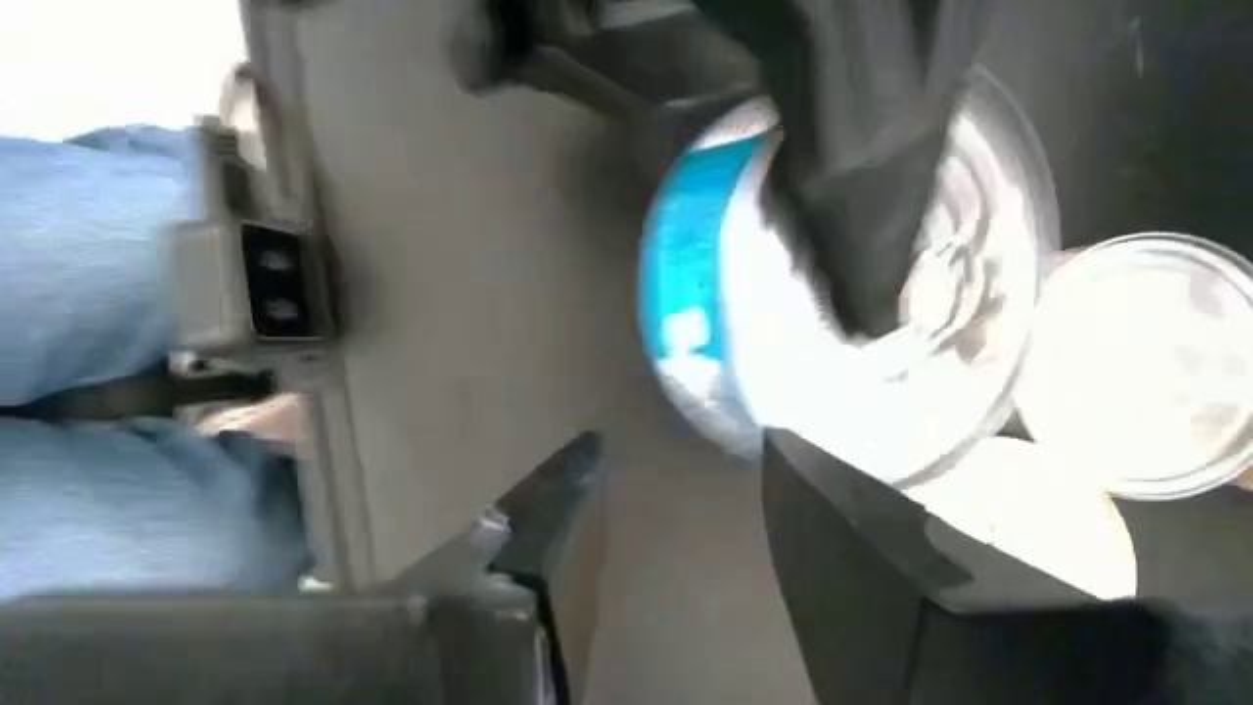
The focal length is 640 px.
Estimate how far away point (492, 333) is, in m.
0.258
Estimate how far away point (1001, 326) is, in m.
0.146
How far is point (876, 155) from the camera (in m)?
0.104
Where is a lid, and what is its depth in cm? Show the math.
Position in the image: (1132, 394)
Edge pixels: (1134, 235), (1134, 496)
Apparent size = 496 − 235 = 261 px
Physical size ≈ 8.4 cm
Distance from the camera = focal length × physical size / apparent size = 640 × 8.4 / 261 = 20.6 cm
